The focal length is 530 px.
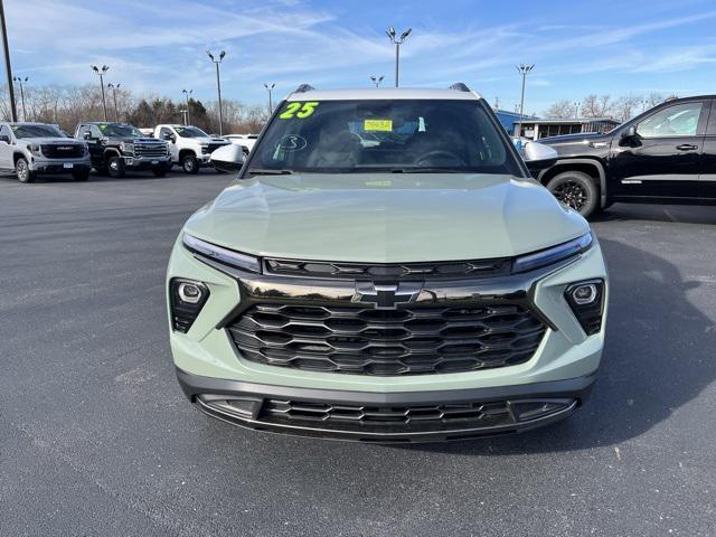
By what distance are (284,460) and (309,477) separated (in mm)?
179

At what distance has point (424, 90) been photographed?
406 cm

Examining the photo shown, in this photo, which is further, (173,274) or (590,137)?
(590,137)

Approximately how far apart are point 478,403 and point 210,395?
1.09 metres

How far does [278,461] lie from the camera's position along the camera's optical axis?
253 cm

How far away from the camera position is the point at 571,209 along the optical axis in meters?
2.85

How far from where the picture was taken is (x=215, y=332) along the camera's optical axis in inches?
85.8

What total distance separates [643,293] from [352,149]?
3307 millimetres

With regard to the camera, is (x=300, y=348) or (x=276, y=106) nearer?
(x=300, y=348)

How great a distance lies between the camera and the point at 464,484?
2.36 m

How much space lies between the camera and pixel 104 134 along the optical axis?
19.6 meters

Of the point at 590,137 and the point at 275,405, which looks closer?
the point at 275,405

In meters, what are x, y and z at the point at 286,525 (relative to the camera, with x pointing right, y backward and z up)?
(-0.29, -2.13, -1.03)

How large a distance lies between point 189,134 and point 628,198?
17.8 m

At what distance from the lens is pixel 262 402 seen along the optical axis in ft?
6.94

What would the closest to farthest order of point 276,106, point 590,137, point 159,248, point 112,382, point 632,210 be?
point 112,382
point 276,106
point 159,248
point 590,137
point 632,210

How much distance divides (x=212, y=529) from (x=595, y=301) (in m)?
1.82

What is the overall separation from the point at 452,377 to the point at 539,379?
355 millimetres

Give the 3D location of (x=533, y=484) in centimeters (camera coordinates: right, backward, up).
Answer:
(78, -236, -96)

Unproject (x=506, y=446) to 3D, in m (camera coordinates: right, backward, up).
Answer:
(0.73, -2.62, -0.88)

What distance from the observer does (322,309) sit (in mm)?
2053

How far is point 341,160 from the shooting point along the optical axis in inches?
134

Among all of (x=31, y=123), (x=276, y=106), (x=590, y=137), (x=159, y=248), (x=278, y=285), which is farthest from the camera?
(x=31, y=123)
